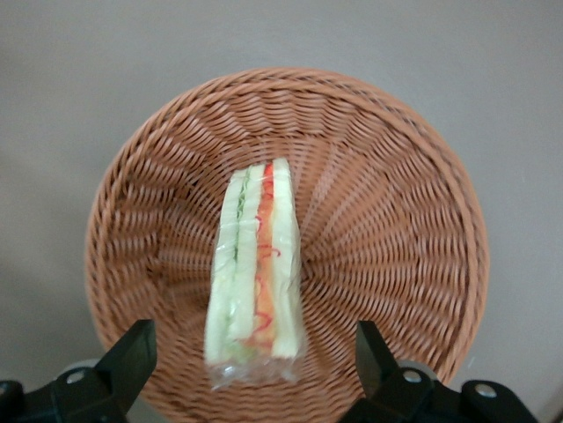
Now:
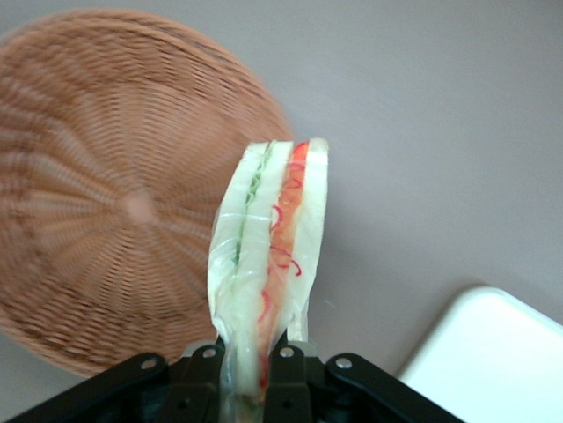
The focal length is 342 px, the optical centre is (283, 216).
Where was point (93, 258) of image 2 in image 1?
hidden
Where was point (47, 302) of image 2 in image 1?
[183, 367]
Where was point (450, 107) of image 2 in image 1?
out of view
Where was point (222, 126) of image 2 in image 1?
[378, 185]
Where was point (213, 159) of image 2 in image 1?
[365, 219]
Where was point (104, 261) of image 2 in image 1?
hidden
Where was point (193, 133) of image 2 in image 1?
[346, 192]
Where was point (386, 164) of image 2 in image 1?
[543, 224]
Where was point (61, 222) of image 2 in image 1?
[195, 281]
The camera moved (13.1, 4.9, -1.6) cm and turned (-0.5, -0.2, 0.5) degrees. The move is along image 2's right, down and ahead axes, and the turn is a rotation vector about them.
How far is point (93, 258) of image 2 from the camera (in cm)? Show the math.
Match in image 1: hidden, so can't triangulate
Depth: about 31.9 cm
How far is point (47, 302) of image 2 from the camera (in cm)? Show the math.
Match in image 1: (183, 367)
Lens distortion: small
Corrected for the turn = (183, 367) rotated by (0.5, 0.2, -0.5) degrees = (186, 364)
Parallax in x = 186 - 47 = 139 px
Pixels from centre = 186 - 283 = -97 px
Depth = (focal length * move right - pixels from centre * move ahead) / parallax = (342 * 13.1 - (-97) * (-1.6)) / 139 = (4480.2 - 155.2) / 139 = 4325 / 139 = 31.1 cm
